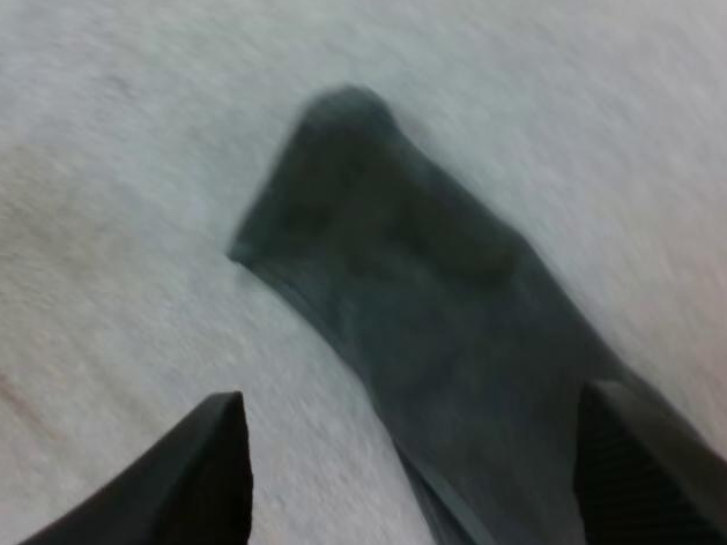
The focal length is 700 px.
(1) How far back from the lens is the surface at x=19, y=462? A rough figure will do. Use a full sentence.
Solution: The range from the camera to the surface at x=19, y=462 is 43 centimetres.
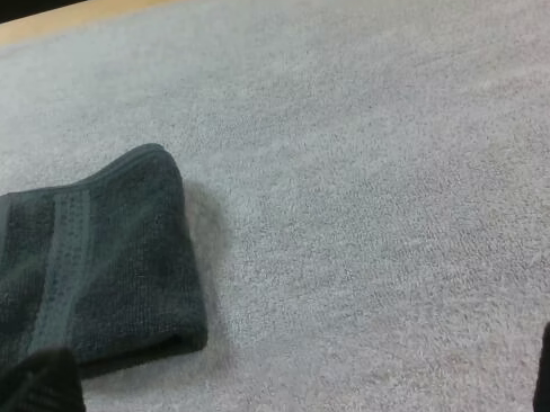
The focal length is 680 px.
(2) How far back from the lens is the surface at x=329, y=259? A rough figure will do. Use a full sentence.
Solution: The range from the camera to the surface at x=329, y=259 is 40 centimetres.
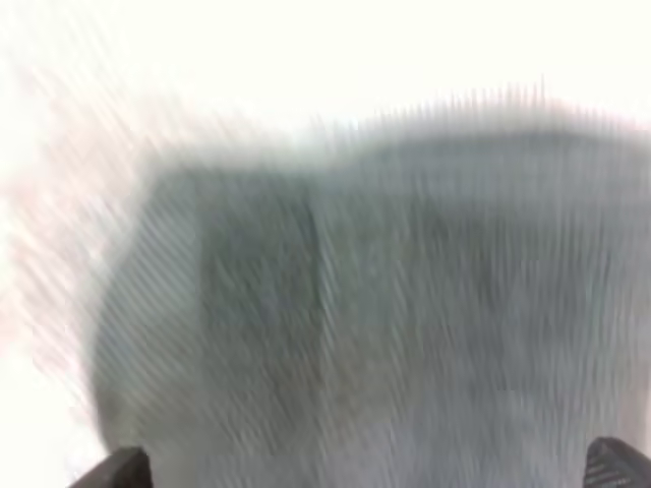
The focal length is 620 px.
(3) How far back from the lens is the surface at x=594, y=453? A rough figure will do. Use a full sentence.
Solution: The range from the camera to the surface at x=594, y=453 is 10 centimetres.
